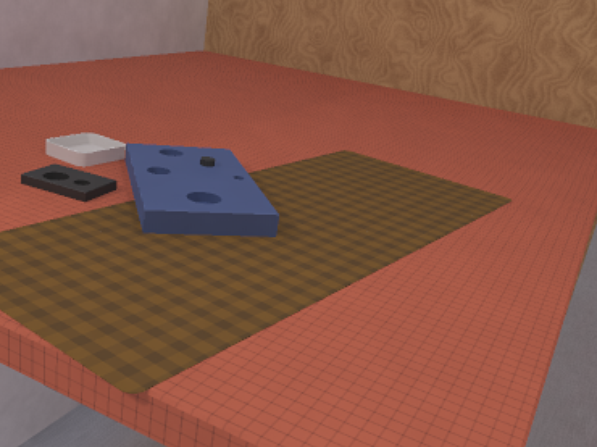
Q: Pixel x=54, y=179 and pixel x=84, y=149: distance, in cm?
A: 11
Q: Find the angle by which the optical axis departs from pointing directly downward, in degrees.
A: 70
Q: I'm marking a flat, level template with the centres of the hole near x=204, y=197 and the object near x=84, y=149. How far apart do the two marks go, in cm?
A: 20
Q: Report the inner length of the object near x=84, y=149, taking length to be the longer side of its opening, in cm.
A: 6
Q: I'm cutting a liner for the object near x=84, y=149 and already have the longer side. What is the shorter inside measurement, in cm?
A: 6
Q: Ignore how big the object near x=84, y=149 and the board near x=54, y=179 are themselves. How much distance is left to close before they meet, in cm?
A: 3
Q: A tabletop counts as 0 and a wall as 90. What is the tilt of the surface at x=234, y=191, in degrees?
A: 0
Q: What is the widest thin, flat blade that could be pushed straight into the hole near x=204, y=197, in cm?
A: 3
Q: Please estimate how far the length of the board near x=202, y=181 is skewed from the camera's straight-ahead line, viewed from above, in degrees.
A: 20
